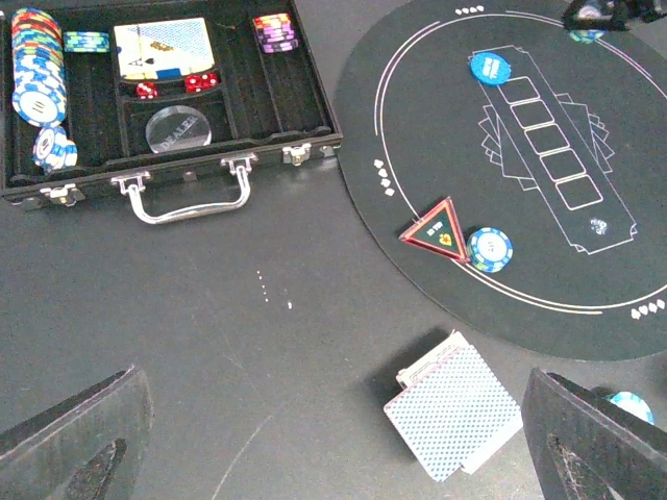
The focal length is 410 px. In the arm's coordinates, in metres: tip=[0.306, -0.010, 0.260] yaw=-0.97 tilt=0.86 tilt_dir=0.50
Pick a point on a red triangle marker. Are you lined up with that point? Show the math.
Red triangle marker: at (436, 233)
Going straight down, the gripper lands at: (302, 418)
Error right in the picture ≈ 0.121 m
Error up in the picture ≈ 0.166 m
Picture right, in the arm's axes = (cos(yaw), sin(yaw)) = (cos(-0.97), sin(-0.97)) = (0.565, -0.825)
Picture up, in the arm's axes = (-sin(yaw), cos(yaw)) = (0.825, 0.565)
Move = error right × picture right + error up × picture up = 0.121 × (0.565, -0.825) + 0.166 × (0.825, 0.565) = (0.205, -0.006) m
Goal = tip + move = (0.306, -0.010) + (0.205, -0.006) = (0.511, -0.016) m
Length of the move = √(0.205² + (-0.006)²) = 0.205 m
Lined up (within 0.02 m)? 0.205 ≥ 0.02, so no
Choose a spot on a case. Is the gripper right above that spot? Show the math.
Case: at (269, 114)
Going straight down, the gripper lands at: (302, 418)
Error right in the picture ≈ -0.046 m
Error up in the picture ≈ 0.287 m
Picture right, in the arm's axes = (cos(yaw), sin(yaw)) = (cos(-0.97), sin(-0.97)) = (0.565, -0.825)
Picture up, in the arm's axes = (-sin(yaw), cos(yaw)) = (0.825, 0.565)
Move = error right × picture right + error up × picture up = -0.046 × (0.565, -0.825) + 0.287 × (0.825, 0.565) = (0.211, 0.200) m
Goal = tip + move = (0.306, -0.010) + (0.211, 0.200) = (0.517, 0.190) m
Length of the move = √(0.211² + 0.200²) = 0.291 m
Lined up (within 0.02 m)? 0.291 ≥ 0.02, so no
